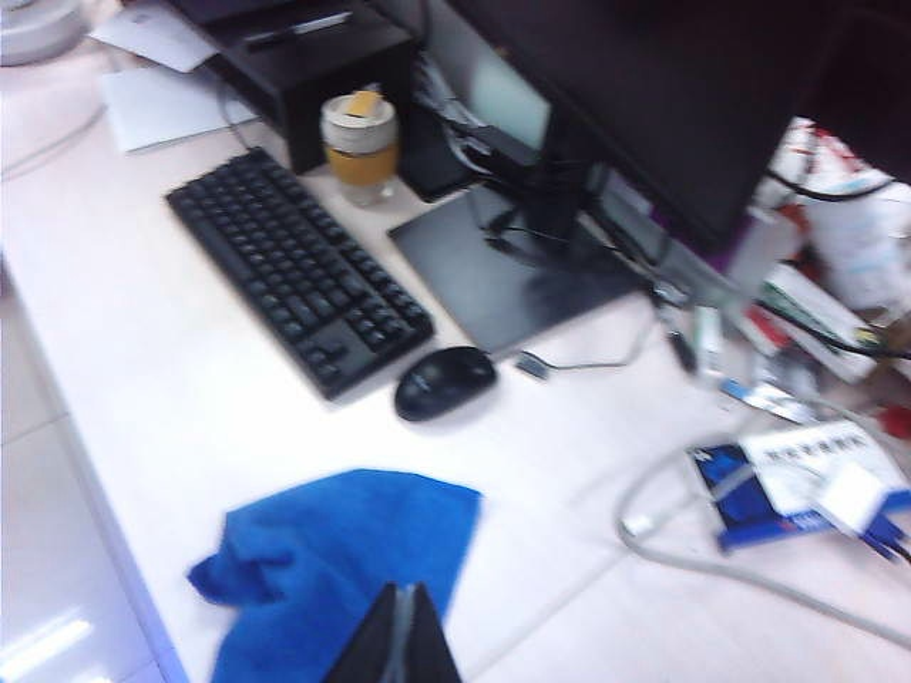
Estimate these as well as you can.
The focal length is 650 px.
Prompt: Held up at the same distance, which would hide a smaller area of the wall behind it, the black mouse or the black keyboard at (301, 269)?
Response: the black mouse

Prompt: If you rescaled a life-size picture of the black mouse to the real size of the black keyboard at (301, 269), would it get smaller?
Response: no

